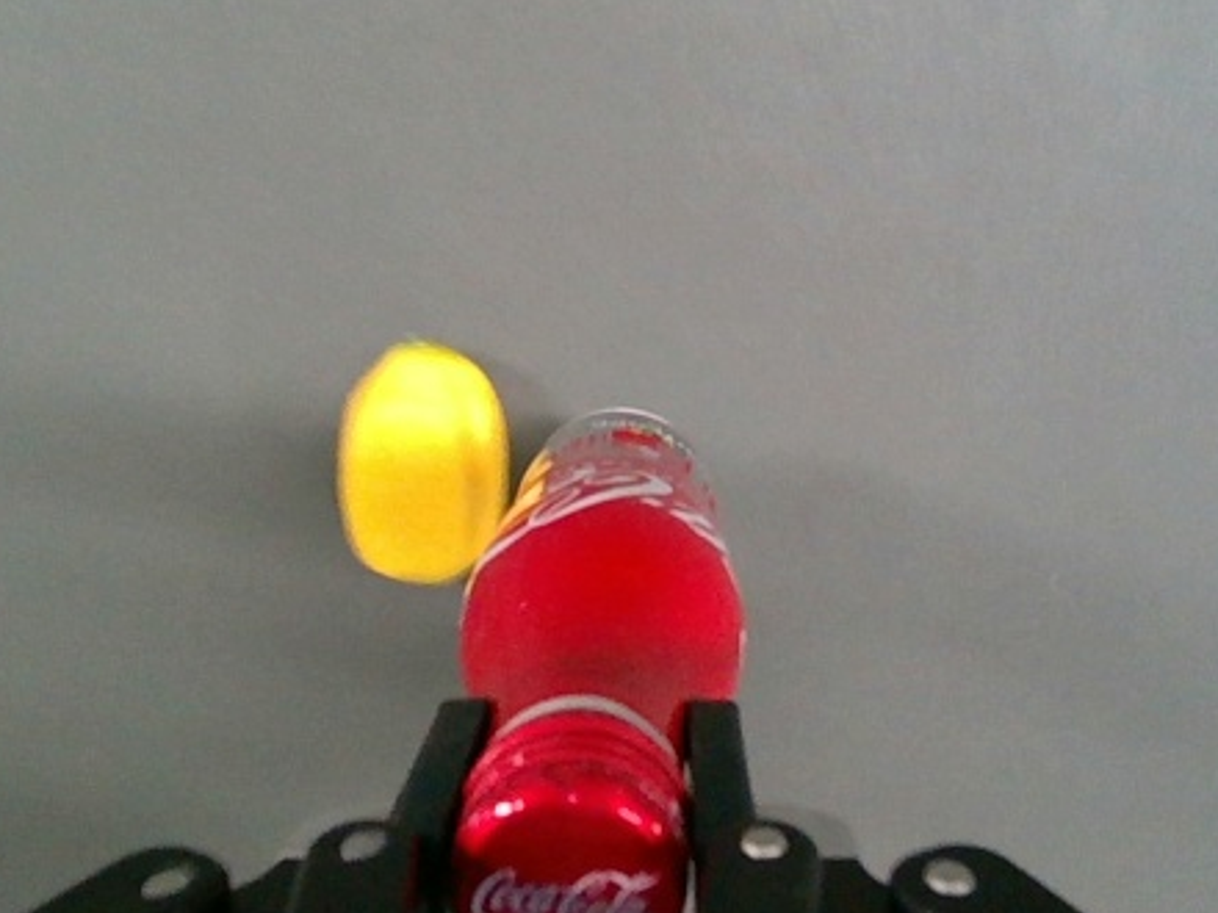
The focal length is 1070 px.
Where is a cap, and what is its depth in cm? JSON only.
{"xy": [568, 878], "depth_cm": 10.7}
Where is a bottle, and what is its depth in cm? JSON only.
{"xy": [604, 601], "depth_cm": 15.3}
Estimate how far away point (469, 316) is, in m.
0.370
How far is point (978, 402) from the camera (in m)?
0.374
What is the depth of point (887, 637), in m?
0.390
